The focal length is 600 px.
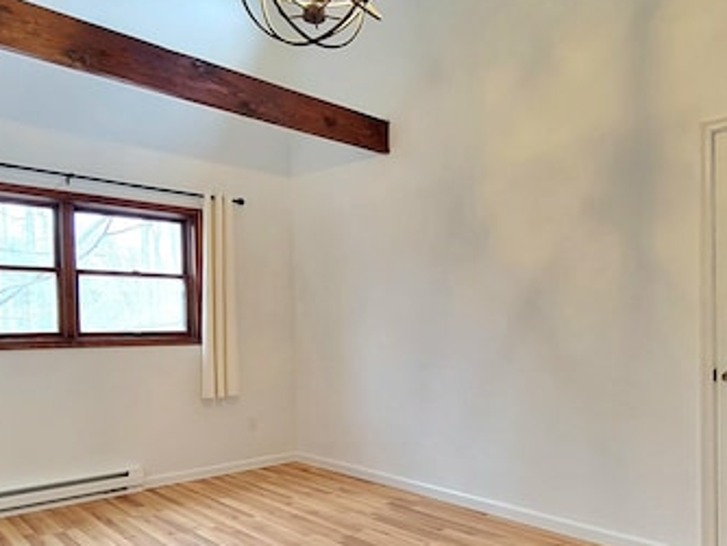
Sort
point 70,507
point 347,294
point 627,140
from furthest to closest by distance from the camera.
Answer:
point 347,294 > point 70,507 > point 627,140

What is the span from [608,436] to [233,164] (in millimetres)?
3659

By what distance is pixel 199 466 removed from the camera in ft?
16.2

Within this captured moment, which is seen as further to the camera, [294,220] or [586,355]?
[294,220]

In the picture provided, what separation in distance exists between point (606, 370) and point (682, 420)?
45 centimetres

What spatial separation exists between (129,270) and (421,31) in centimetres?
284

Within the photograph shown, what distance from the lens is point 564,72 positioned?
3.45 meters

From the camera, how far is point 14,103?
13.9 feet

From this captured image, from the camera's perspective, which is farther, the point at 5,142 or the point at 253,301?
the point at 253,301

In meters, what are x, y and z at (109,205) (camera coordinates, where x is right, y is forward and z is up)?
(-1.87, 4.66, 0.50)

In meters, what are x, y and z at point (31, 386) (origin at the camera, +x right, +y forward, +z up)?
(-2.22, 4.22, -0.77)

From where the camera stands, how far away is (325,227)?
5167 millimetres

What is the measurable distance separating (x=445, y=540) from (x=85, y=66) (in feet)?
10.4

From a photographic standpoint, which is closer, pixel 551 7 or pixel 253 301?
pixel 551 7

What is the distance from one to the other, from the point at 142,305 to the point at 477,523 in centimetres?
301

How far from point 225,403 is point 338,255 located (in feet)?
5.11

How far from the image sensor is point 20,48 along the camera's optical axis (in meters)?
3.00

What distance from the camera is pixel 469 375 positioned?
12.9ft

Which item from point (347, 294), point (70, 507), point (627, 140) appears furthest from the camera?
point (347, 294)

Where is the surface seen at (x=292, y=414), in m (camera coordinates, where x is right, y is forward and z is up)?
(-0.62, 5.46, -1.28)

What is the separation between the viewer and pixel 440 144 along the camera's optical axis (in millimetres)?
4183

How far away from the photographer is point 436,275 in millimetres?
4189

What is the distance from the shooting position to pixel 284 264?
5.48 meters
